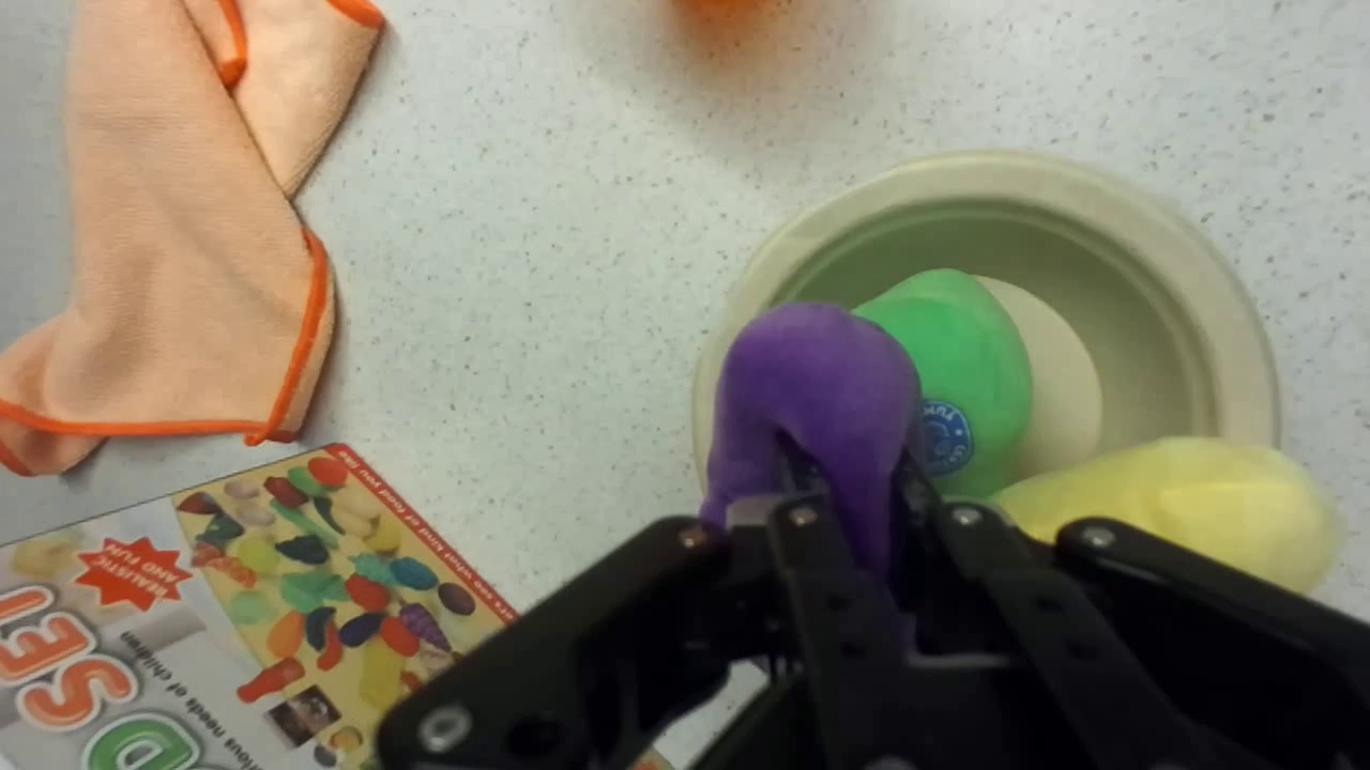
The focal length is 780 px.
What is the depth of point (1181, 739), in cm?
7.3
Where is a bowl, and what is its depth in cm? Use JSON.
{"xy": [1020, 217], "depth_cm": 21.0}
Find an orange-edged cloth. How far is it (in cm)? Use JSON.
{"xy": [211, 81], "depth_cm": 30.3}
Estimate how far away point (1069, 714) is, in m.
0.08
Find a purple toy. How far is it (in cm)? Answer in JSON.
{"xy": [820, 378], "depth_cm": 15.1}
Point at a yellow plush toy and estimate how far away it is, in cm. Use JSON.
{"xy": [1220, 495], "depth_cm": 16.8}
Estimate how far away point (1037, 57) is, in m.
0.23
